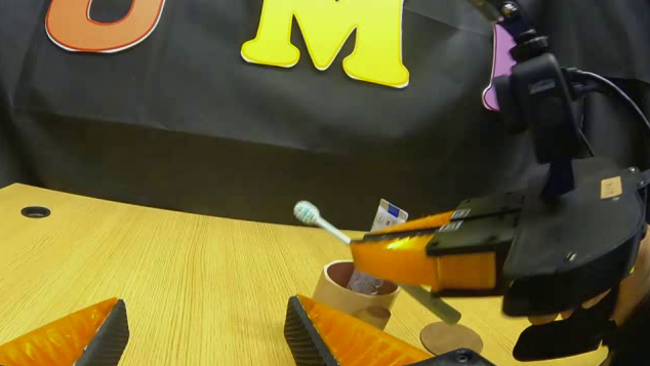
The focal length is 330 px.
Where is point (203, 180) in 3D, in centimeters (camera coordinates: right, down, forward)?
(-22.7, -0.4, 58.5)

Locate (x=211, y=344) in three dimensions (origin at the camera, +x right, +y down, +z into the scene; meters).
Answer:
(-0.086, 0.163, 0.243)

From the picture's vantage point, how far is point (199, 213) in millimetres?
603

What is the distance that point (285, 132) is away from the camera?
0.605 m

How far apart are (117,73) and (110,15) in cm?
14.3

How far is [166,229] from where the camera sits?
0.472 meters

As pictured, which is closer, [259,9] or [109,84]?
[109,84]

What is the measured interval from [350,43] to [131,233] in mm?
562

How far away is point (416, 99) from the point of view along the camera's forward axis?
2.183 feet

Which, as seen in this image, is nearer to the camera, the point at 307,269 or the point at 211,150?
the point at 307,269

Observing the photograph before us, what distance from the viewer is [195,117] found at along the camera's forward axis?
1.794ft

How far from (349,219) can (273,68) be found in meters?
0.383

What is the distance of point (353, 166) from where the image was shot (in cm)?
66.5

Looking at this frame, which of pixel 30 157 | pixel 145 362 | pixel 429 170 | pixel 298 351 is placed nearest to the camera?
pixel 298 351

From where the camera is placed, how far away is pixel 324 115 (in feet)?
2.030

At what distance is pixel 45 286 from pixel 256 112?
0.475 meters

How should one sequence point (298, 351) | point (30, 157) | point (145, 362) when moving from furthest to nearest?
point (30, 157) → point (145, 362) → point (298, 351)

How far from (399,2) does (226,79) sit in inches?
17.18

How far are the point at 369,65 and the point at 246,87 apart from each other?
254 mm

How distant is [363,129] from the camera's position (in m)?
0.647

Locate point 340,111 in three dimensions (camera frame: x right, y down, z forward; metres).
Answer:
(0.036, -0.155, 0.626)

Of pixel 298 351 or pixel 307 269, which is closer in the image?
pixel 298 351

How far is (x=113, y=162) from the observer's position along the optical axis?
513 millimetres
